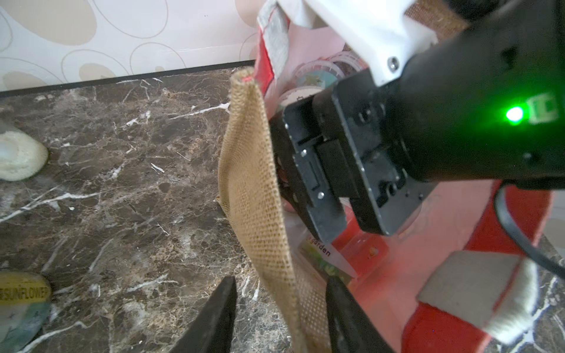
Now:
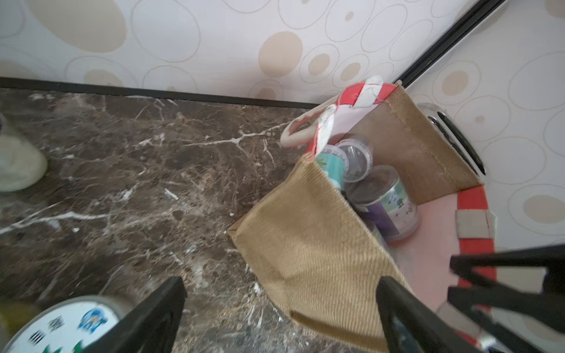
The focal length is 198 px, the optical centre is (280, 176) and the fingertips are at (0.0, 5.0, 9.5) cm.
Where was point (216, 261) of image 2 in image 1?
[205, 230]
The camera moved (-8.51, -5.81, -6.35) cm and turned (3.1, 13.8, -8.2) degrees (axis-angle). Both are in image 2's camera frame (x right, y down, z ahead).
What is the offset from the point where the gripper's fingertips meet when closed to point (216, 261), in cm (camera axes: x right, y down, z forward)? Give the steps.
In image 1: (205, 230)
Lens distortion: small
With the camera's turn undone = (205, 230) rotated by (-3.1, -13.8, 8.2) degrees = (132, 233)
Disparity in x = 132 - 216 = -84 px
Pixels from centre = 132 - 280 = -148 px
Depth = (focal length × move right - pixels from centre × move ahead) / disparity = (198 × (-8.51) - (-148) × (-6.35)) / (-84) = (-1684.98 - 939.8) / (-84) = -2624.78 / (-84) = 31.2 cm
Right of the camera ≈ -10.1 cm
Down from the camera ≈ 12.6 cm
From the fingertips = (right, down, depth) - fingertips = (-10.1, 12.6, 31.2) - (0.0, 5.0, 9.5) = (-10.1, 7.6, 21.7) cm
Between the fingers? no
